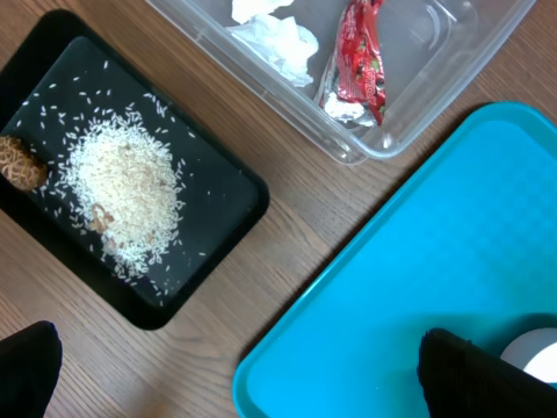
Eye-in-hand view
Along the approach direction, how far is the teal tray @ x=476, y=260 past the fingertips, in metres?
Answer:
0.246m
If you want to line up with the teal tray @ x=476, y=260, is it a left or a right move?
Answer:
right
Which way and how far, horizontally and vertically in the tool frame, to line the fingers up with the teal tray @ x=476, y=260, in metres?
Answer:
right 0.236m, then down 0.139m
